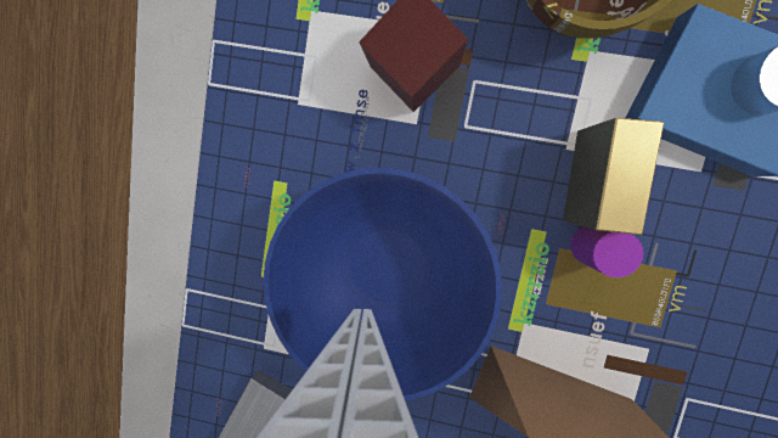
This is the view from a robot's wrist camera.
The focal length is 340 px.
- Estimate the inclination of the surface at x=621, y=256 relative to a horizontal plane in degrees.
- 0 degrees
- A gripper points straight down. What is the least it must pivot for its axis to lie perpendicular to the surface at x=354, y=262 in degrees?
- 3 degrees
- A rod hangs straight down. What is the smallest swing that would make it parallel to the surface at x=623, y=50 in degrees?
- 90 degrees
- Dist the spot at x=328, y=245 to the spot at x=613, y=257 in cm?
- 17.2 centimetres
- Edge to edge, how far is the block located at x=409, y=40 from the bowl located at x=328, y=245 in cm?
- 4.1 centimetres
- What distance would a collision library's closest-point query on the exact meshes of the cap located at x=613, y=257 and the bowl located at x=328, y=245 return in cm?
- 5.8 centimetres
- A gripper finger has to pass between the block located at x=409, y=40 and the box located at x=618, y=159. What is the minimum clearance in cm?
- 8.5 centimetres
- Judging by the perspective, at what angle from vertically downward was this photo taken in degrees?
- 8 degrees
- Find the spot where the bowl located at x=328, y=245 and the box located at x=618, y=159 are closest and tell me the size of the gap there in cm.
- 5.4 centimetres
